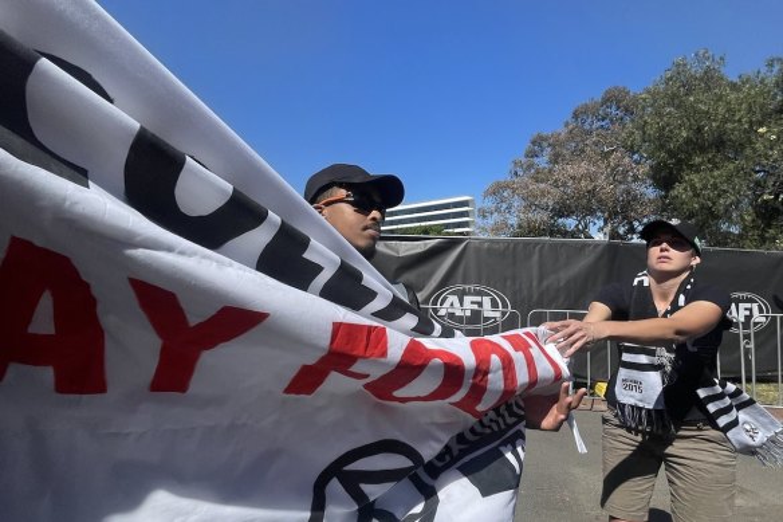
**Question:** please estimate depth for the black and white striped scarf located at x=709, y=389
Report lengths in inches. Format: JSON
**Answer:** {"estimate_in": 100.2}

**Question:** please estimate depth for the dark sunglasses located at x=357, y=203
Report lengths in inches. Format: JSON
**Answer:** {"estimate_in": 90.4}

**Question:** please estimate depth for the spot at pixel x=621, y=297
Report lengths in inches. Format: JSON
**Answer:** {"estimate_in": 104.2}

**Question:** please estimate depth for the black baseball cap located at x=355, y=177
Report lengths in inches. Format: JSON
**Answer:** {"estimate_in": 90.1}

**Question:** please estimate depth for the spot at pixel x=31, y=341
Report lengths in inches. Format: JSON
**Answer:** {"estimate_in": 65.8}

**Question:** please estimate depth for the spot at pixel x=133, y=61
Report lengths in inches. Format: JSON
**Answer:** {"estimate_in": 66.6}

